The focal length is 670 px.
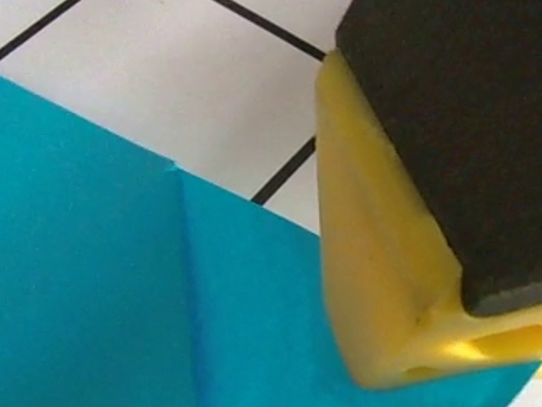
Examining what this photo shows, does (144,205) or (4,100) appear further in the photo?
(4,100)

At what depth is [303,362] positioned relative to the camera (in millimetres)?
158

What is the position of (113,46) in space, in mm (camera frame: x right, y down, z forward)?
(-49, -49, 225)

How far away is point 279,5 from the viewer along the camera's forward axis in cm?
23.0

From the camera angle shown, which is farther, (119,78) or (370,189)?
(119,78)

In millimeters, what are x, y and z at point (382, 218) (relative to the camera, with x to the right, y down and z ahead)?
(11, 1, 63)

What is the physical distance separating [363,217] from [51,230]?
13.7cm

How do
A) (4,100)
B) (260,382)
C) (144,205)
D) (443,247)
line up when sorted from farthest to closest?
(4,100) > (144,205) > (260,382) > (443,247)

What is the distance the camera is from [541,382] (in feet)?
0.498

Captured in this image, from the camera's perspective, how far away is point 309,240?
0.177 m

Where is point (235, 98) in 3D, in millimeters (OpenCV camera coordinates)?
(-10, -31, 209)

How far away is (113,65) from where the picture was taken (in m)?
0.220

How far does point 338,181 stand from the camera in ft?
0.244

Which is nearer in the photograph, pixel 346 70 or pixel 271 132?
pixel 346 70

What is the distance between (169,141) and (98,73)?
36 mm

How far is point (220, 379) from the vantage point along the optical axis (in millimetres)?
159

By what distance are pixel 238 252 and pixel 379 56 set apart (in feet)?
0.376

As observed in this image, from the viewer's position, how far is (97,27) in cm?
23.0

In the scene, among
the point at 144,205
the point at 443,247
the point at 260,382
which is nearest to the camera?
the point at 443,247

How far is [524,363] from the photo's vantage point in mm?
77

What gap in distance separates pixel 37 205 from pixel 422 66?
0.497 ft

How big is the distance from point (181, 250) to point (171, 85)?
59 millimetres

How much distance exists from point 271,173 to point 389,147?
0.129m
